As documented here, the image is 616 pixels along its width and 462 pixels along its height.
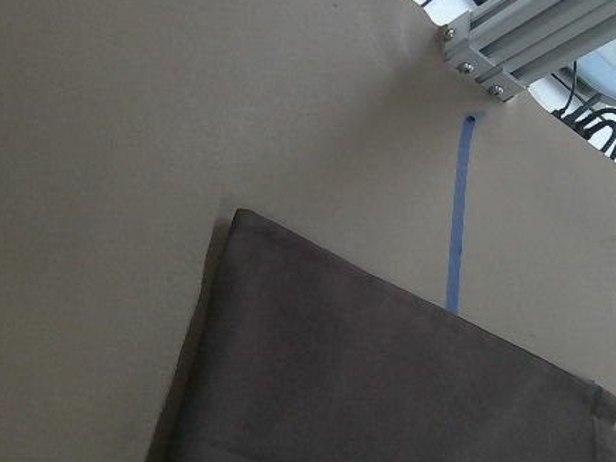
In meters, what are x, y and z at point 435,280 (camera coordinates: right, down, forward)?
(0.077, 0.030, 0.393)

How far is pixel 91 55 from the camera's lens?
30.3 centimetres

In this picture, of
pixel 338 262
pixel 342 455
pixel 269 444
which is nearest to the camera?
pixel 269 444

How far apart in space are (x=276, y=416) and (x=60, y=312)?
0.107 metres

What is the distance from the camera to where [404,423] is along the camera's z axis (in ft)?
1.141

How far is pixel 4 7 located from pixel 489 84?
1.028 ft

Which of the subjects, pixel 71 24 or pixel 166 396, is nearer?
pixel 166 396

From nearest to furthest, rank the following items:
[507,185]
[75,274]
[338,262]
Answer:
[75,274] → [338,262] → [507,185]

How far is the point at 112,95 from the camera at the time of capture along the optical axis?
30.4 centimetres

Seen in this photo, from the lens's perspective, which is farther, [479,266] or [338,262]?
[479,266]

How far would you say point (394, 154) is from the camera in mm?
403

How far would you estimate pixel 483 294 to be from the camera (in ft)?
1.363

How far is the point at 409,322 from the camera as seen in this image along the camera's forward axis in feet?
1.215

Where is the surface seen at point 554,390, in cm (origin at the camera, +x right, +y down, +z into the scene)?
(16.4, 10.6, 42.8)

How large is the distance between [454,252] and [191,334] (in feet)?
0.616

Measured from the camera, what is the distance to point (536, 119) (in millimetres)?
510

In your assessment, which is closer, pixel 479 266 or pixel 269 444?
pixel 269 444

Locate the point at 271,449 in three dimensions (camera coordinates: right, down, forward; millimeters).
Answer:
(-16, 99, 299)

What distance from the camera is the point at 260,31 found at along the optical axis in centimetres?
36.7

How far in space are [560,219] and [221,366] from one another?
1.020ft

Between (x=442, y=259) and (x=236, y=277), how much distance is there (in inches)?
5.81

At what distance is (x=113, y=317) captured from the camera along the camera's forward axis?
276 mm

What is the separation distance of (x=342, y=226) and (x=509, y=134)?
0.622 feet
